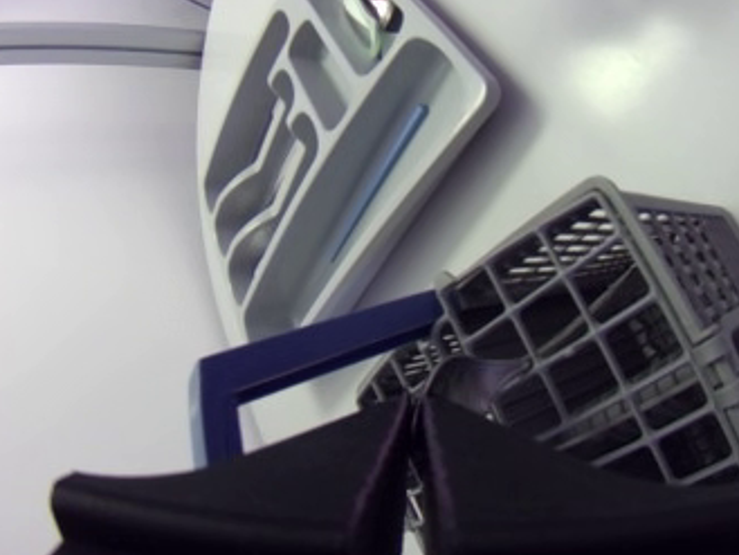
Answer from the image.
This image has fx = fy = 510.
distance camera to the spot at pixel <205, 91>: 30.6 inches
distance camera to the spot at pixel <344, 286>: 14.5 inches
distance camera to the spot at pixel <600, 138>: 9.3 inches
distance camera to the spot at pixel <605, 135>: 9.2 inches
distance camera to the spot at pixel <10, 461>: 19.6 inches
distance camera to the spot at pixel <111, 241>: 30.7 inches
